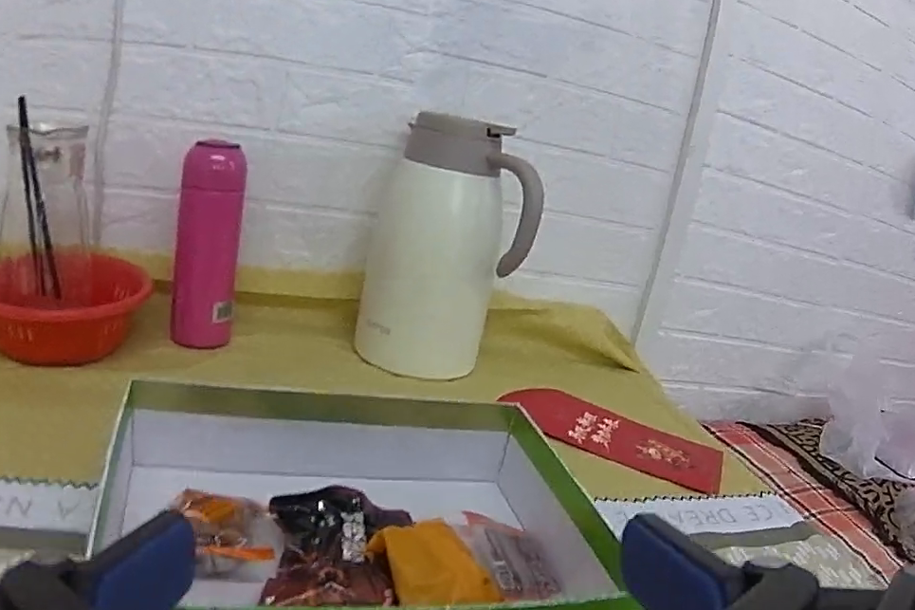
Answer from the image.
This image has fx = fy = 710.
Question: If this image were shown on a transparent display and viewed from its back, is the white jug to the right or left of the red envelope?
Answer: Right.

Question: Would a gripper nudging the red envelope straight to the image's closest side edge push it left or right?
Answer: Right.

Question: If this photo were flipped top to bottom, would the white jug appear to the right or left of the pink bottle at (206, 246)?
Answer: Right.

